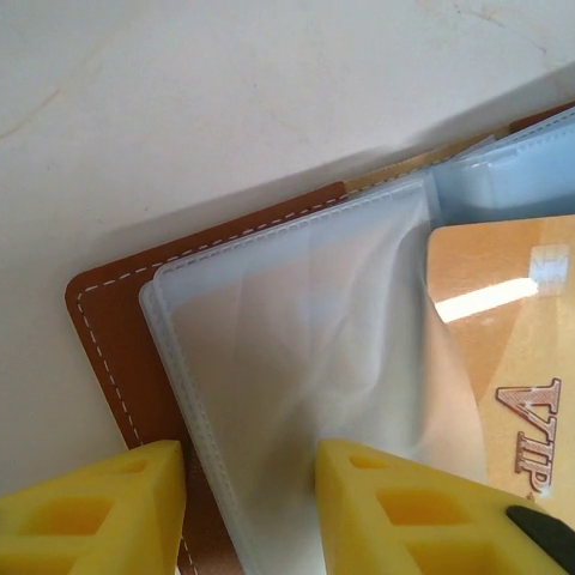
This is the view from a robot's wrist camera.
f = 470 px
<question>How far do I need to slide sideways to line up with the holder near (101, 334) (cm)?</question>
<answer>left 2.7 centimeters</answer>
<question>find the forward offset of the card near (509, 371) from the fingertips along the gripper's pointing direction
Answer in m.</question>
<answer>0.012 meters</answer>
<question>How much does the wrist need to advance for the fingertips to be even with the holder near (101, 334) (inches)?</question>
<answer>0.2 inches</answer>
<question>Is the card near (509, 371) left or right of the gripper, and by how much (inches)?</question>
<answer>right 2.2 inches</answer>
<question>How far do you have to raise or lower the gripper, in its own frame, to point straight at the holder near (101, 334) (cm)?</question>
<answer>up 2.6 centimeters</answer>
